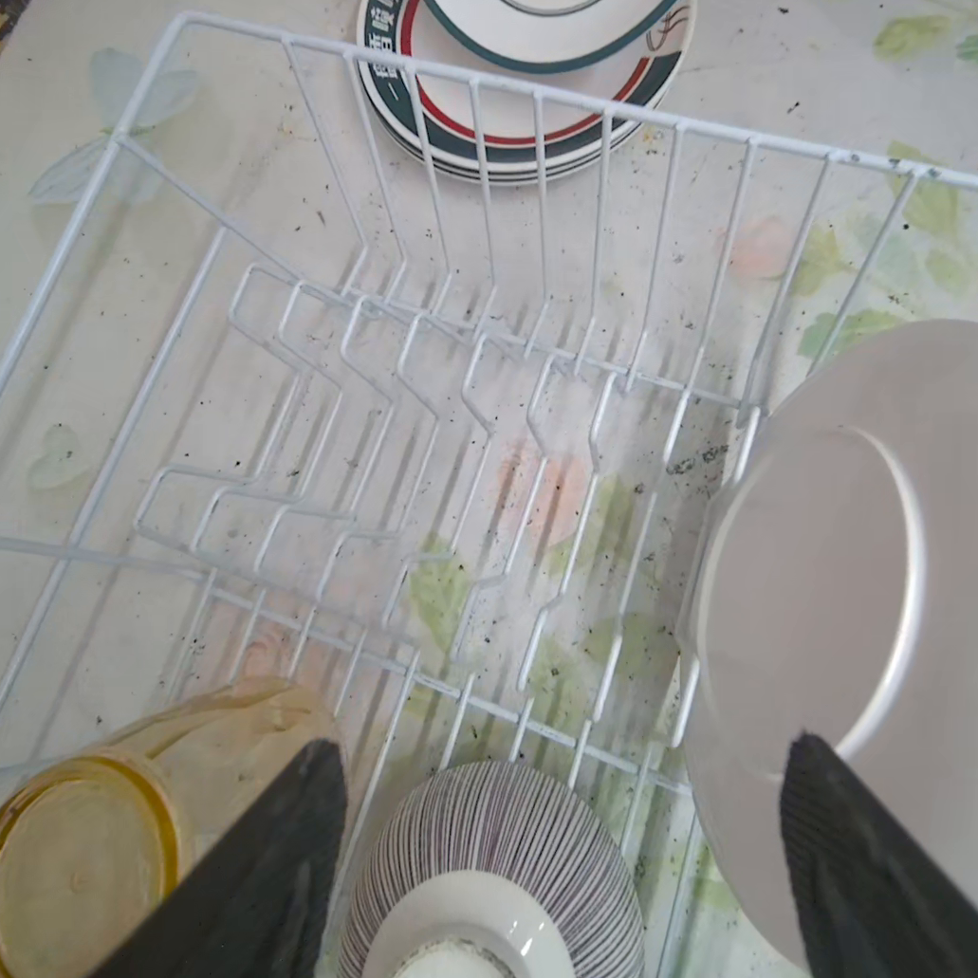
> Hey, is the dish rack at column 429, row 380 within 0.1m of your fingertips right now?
no
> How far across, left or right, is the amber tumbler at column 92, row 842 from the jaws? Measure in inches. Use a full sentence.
To be in line with the amber tumbler at column 92, row 842, the fingertips should slide 5.2in to the left.
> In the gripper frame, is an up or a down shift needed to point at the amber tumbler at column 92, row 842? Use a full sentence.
In the gripper frame, the vertical direction toward the amber tumbler at column 92, row 842 is down.
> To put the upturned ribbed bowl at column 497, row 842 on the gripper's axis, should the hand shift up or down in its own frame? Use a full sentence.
To aim directly at the upturned ribbed bowl at column 497, row 842, the end effector must shift, in its own frame, down.
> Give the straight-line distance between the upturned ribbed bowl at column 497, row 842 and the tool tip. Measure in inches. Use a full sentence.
The separation between the fingertips and the upturned ribbed bowl at column 497, row 842 measures 5.8in.
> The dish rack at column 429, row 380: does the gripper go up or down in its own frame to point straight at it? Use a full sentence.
In the tool frame, pointing straight at the dish rack at column 429, row 380 requires the gripper to move down.
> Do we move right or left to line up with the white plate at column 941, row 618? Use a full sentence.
For alignment with the white plate at column 941, row 618, the direction of travel is right.
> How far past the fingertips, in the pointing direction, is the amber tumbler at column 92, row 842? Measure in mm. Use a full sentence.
Depth-wise, along the approach, the amber tumbler at column 92, row 842 lies in front of the fingers by 51mm.
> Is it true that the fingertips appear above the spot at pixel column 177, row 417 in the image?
No.
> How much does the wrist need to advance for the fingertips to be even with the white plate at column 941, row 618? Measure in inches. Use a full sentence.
Along the gripper's pointing direction, the white plate at column 941, row 618 lies ahead of the fingertips by 1.9in.
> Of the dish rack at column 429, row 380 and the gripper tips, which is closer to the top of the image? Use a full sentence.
The dish rack at column 429, row 380 is nearer the top of the image than the gripper tips.
